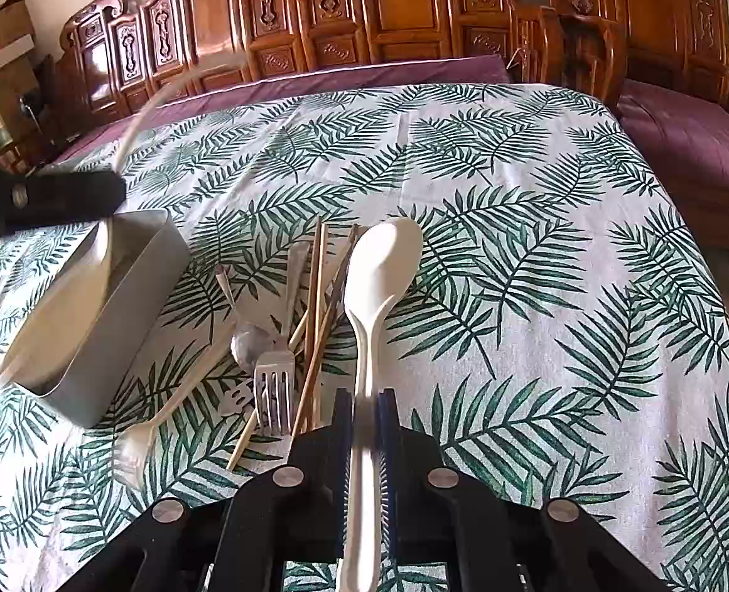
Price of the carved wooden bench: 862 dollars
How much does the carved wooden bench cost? 862 dollars
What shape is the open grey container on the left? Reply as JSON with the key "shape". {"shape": "rectangular"}
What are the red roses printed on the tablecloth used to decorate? The tablecloth is printed with green palm-like leaves, not red roses.
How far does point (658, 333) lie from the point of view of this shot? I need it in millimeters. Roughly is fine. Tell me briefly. 219 mm.
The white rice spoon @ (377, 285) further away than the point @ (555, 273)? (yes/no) no
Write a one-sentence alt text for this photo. A black gripper holds a pale spoon above a table where forks, spoons and chopsticks lie beside an open container.
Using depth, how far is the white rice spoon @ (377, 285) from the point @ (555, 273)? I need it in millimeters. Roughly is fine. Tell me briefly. roughly 195 mm
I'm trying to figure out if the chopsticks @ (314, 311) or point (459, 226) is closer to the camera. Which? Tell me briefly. Closer: the chopsticks @ (314, 311)
